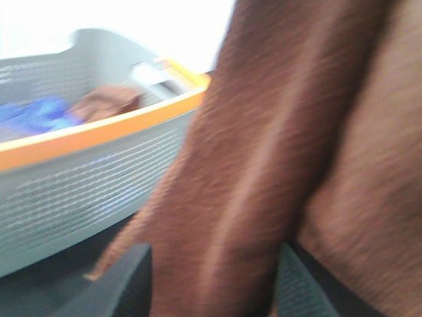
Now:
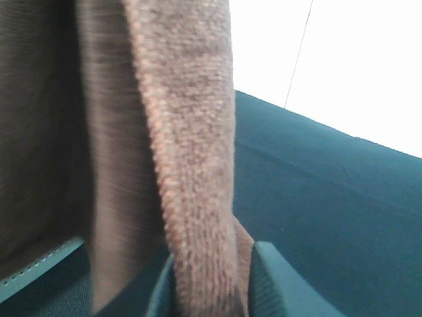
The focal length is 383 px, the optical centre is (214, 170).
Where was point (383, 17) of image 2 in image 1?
out of view
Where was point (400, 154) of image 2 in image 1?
out of view
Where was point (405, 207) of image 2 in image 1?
out of view
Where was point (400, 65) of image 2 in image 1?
out of view
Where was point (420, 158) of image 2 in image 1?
out of view
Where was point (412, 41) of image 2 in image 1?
out of view
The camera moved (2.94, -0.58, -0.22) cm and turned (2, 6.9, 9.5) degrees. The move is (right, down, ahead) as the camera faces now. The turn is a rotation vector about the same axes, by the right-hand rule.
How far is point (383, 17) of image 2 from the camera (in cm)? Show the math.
In image 1: out of view, so can't triangulate
Depth by eye ≈ 104.0 cm
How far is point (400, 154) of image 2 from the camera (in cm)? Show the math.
In image 1: out of view, so can't triangulate
Depth by eye ≈ 102.0 cm
